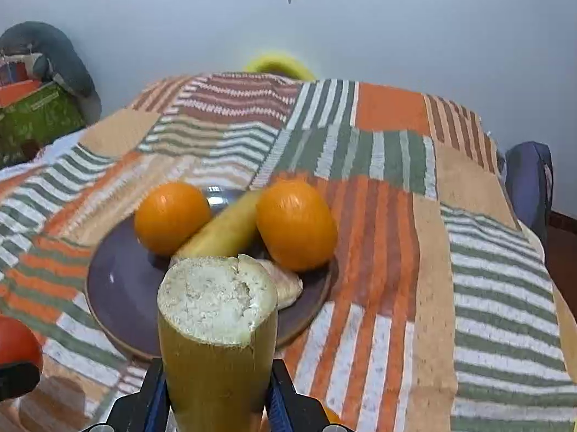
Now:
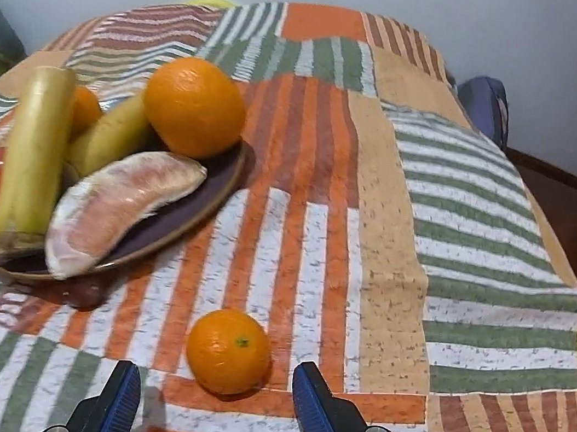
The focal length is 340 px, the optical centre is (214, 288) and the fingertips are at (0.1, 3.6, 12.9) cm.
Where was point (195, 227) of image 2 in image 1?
[294, 335]
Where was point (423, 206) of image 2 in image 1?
[464, 319]
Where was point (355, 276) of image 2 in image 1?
[406, 381]
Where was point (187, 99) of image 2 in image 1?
[296, 226]
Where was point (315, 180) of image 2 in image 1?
[384, 295]
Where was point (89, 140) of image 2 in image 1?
[207, 244]
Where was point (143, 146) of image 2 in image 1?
[248, 249]
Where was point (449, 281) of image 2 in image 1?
[473, 387]
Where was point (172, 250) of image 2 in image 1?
[276, 351]
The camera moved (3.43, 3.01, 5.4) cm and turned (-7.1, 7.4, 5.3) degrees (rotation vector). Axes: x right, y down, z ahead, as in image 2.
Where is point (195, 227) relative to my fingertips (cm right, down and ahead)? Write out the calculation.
In image 1: (294, 335)
Lens distortion: small
Corrected for the turn = (294, 335) rotated by (7.1, -7.4, -5.3) degrees = (250, 287)
Parallax in y = 287 - 227 = 60 px
Pixels from centre = 287 - 288 = -1 px
Depth = (focal length · move down - pixels from centre · move ahead) / parallax = (340 · 3.01 - (-1) · 5.4) / 60 = (1023.4 - (-5.4)) / 60 = 1028.8 / 60 = 17.1 cm
Right of the camera = (x - centre x) · depth / focal length = (195 - 214) · 17.1 / 340 = -1.0 cm
Down from the camera = (y - centre y) · depth / focal length = (227 - 288) · 17.1 / 340 = -3.1 cm
Offset = (right, down, depth) - fingertips = (-1.0, -3.1, 17.1) - (0.1, 3.6, 12.9) = (-1.1, -6.7, 4.2) cm
Is that point where the fingertips would close? no
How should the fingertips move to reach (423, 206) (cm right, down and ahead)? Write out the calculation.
In image 1: (464, 319)
Lens distortion: too large to triangulate
Estimated depth ≈ 17.3 cm
Right of the camera ≈ 12.6 cm
Down from the camera ≈ -4.9 cm
Offset = (right, down, depth) - fingertips = (12.6, -4.9, 17.3) - (0.1, 3.6, 12.9) = (12.5, -8.5, 4.4) cm
Is that point where the fingertips would close? no
